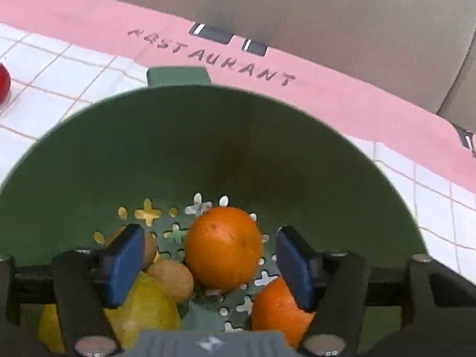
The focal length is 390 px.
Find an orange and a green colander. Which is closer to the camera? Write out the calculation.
Orange: pixel (224, 245), depth ≈ 18.6 cm
Green colander: pixel (166, 151), depth ≈ 21.7 cm
Comparison: 18.6 < 21.7
Closer: orange
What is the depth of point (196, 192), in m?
0.24
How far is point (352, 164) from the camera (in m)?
0.20
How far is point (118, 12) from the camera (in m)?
0.40
